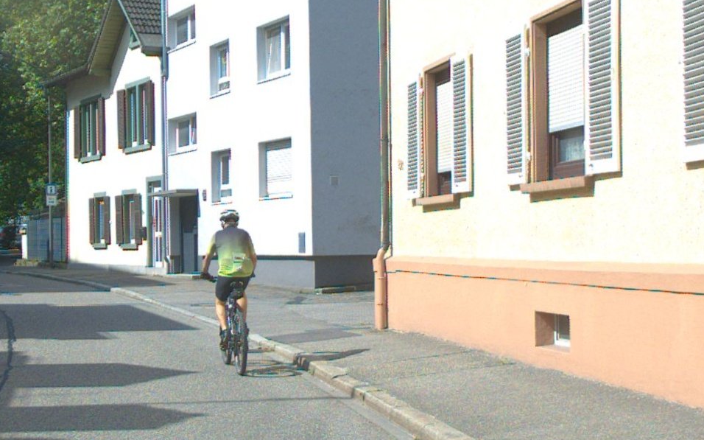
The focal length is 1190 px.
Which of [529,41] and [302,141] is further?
[302,141]

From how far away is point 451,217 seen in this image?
47.6ft

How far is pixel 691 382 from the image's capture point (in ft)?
29.7

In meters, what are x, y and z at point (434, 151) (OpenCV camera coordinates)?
(1.05, -0.84, 15.33)

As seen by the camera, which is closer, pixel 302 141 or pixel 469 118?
pixel 469 118

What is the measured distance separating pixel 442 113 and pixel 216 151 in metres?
18.2

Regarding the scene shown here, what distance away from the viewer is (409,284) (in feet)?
52.3

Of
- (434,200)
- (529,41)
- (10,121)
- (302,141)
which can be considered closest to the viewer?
(529,41)

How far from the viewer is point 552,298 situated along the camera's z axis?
11.5 m

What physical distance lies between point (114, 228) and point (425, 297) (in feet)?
85.2

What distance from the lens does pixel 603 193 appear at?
34.8 feet

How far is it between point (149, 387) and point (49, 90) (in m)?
42.7

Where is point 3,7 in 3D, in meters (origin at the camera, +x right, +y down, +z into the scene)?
(-18.27, -10.63, 61.25)

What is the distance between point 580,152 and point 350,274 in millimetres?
16667

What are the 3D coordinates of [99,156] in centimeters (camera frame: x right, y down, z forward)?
(-882, -211, 4094)

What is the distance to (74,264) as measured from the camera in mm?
43161

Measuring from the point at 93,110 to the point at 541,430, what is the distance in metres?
35.0

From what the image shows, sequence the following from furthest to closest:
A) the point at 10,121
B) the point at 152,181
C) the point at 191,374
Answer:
the point at 10,121, the point at 152,181, the point at 191,374

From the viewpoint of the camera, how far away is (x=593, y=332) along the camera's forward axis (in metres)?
10.6

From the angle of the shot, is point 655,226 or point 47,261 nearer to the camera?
point 655,226

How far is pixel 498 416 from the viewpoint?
915 cm

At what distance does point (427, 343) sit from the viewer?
1428 cm

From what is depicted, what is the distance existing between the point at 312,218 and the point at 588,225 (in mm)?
17138
